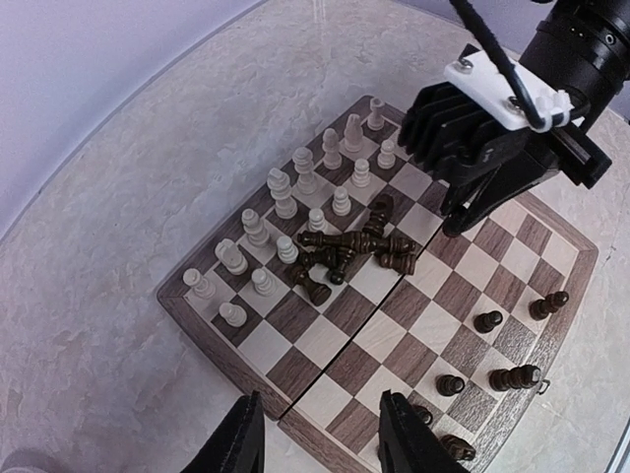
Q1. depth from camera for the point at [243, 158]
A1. Roughly 0.351 meters

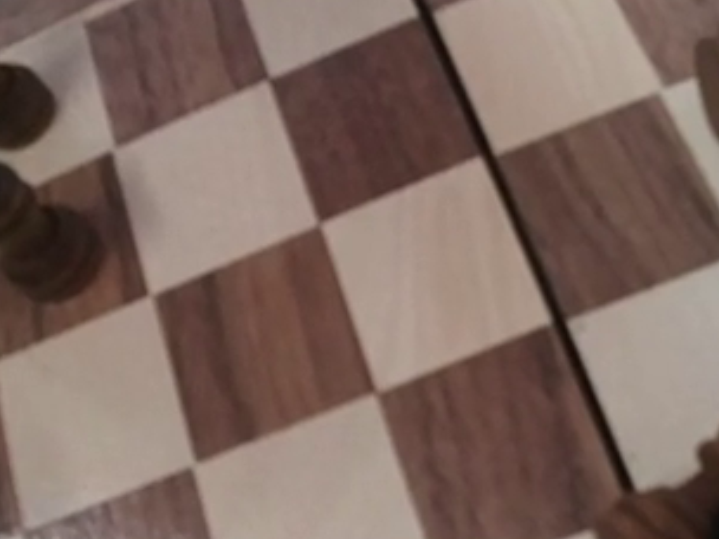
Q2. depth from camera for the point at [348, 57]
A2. Roughly 0.204 meters

